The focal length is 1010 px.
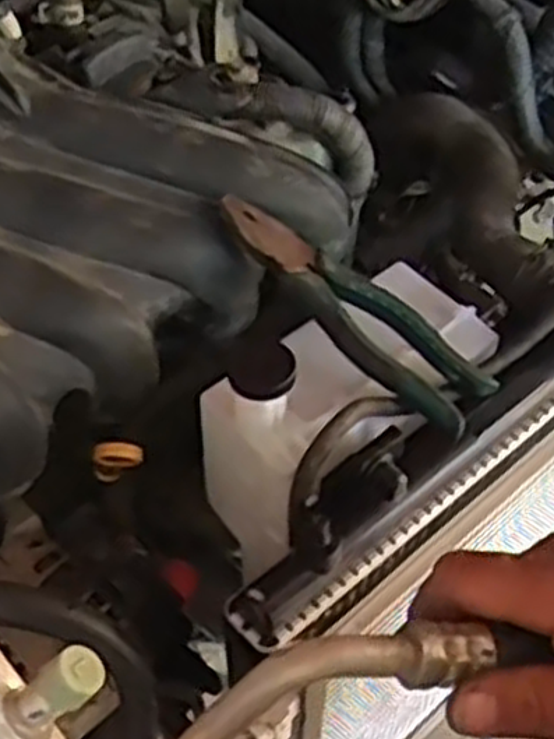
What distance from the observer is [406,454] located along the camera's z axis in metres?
0.58

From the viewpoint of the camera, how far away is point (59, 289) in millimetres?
577

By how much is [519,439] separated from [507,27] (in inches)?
12.65

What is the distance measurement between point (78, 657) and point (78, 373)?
31.5 centimetres

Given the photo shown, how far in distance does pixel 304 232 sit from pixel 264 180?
0.04m

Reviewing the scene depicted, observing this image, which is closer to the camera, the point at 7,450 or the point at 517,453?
the point at 7,450

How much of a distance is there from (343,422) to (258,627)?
0.403 feet

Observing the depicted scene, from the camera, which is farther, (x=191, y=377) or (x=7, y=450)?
(x=191, y=377)

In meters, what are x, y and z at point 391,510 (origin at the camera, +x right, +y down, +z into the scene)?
(0.065, 0.080, 0.570)

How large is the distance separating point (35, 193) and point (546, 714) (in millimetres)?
396

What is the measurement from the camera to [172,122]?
64.0cm

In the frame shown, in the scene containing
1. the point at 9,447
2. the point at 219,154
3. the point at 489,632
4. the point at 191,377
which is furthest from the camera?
the point at 191,377

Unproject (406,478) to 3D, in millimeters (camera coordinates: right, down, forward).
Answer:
(73, 61, 563)

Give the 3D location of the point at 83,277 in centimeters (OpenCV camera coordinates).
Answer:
(-11.0, -5.2, 58.5)

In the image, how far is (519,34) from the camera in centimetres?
74.9

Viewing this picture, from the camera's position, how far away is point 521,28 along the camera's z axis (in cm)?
75.1

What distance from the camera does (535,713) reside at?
371mm

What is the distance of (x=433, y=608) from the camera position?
399mm

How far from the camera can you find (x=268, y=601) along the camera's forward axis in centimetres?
53.3

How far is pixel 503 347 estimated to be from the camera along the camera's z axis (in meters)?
0.66

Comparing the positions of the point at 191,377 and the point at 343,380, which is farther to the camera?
the point at 191,377

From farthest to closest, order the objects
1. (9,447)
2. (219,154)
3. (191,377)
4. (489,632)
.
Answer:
(191,377) → (219,154) → (9,447) → (489,632)

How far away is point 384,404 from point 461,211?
18.6 centimetres
